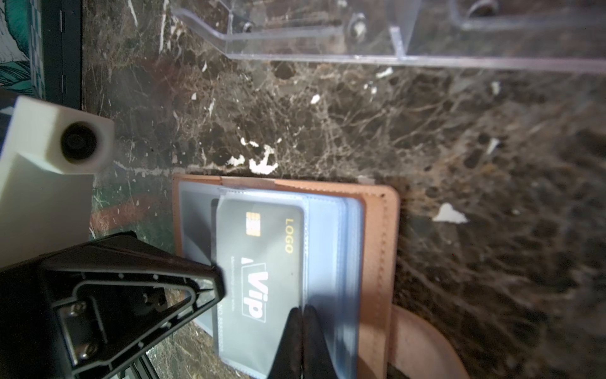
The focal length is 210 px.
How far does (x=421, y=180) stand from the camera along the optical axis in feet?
0.236

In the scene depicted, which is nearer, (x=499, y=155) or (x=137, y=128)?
(x=499, y=155)

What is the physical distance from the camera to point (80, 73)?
31.3 centimetres

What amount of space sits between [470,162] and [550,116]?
0.019 meters

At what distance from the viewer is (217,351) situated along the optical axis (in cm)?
12.8

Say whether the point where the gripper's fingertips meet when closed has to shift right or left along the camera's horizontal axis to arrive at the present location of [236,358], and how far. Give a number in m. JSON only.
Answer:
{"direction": "left", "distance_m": 0.036}

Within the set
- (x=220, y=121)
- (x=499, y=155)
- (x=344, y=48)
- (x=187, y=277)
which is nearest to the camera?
(x=499, y=155)

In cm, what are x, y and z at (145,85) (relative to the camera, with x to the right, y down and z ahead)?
(-13.9, -9.2, 19.1)

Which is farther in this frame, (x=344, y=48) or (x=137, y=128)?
(x=137, y=128)

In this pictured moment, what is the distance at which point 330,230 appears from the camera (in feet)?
0.281

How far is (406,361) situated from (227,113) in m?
0.141

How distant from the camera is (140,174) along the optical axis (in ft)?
0.700

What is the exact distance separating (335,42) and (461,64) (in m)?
0.045

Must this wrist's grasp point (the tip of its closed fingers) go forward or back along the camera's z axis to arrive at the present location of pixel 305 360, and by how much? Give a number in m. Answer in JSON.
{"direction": "back", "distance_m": 0.030}

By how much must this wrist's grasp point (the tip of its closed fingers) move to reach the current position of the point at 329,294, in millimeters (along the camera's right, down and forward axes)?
(11, -12, -8)

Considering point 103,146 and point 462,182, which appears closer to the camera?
point 462,182

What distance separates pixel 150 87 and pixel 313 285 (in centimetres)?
20.8

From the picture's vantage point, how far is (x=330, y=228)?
0.280 feet

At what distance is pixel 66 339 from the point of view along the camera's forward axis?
0.099 metres

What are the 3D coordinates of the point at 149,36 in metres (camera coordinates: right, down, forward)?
(-0.127, -0.125, 0.178)

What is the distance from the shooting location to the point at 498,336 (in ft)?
0.208

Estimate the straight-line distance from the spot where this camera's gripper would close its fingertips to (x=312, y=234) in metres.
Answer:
0.036

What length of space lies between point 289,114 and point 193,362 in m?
0.204

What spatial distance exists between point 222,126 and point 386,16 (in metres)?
0.099

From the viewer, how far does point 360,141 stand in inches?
3.26

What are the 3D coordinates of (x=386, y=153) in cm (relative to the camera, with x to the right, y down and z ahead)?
(3.2, -1.4, 7.8)

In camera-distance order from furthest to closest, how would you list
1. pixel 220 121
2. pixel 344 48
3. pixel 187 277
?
pixel 220 121, pixel 187 277, pixel 344 48
